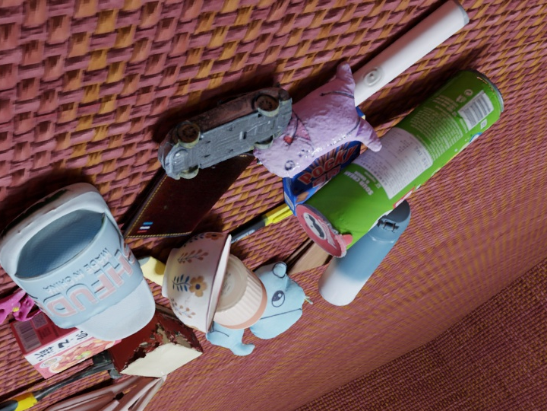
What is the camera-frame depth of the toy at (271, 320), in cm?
103.3
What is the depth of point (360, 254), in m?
0.995
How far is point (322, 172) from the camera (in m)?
0.734
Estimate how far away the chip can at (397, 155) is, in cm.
73.6
